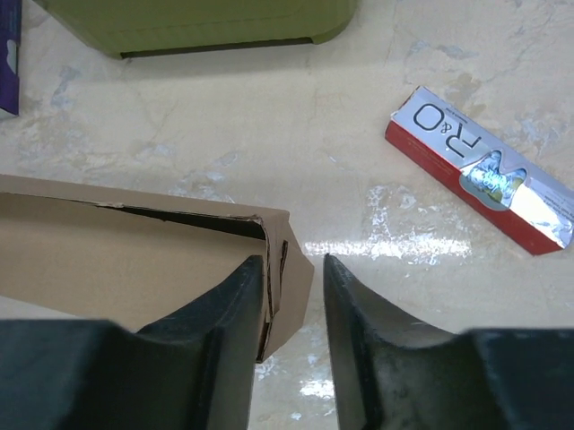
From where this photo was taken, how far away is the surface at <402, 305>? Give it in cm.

The camera is 33.5 cm from the surface at <402, 305>.

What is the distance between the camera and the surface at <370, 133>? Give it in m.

Maybe 0.372 m.

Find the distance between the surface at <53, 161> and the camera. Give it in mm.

Roughly 416 mm from the viewpoint.

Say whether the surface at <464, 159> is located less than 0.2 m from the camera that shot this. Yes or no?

no

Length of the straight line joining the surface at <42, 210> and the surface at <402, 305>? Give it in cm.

The distance is about 29.5 cm.

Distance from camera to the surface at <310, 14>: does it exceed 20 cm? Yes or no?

yes

